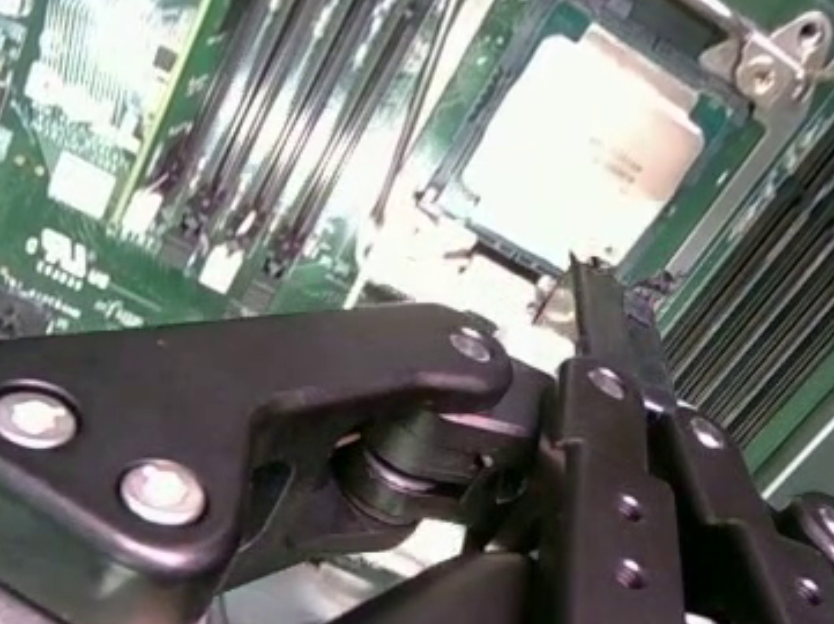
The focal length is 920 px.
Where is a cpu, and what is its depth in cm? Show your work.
Position in the image: (585, 144)
Edges: (522, 249), (640, 67)
Apparent size = √((640 − 522)² + (249 − 67)²) = 217 px
True size ≈ 4.7 cm
Distance from the camera = focal length × true size / apparent size = 920 × 4.7 / 217 = 19.9 cm
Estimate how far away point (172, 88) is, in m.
0.169
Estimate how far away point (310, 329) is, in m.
0.100
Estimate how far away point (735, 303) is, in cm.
22.6
